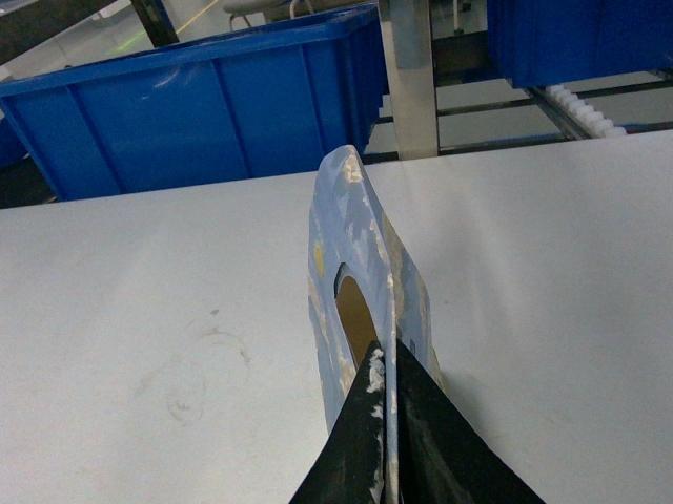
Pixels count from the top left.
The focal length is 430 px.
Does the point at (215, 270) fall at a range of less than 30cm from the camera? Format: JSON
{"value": false}
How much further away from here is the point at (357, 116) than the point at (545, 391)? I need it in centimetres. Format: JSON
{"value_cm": 27.2}
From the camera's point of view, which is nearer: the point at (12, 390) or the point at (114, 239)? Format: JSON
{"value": "point at (12, 390)"}
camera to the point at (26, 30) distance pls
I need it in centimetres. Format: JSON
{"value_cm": 77.7}
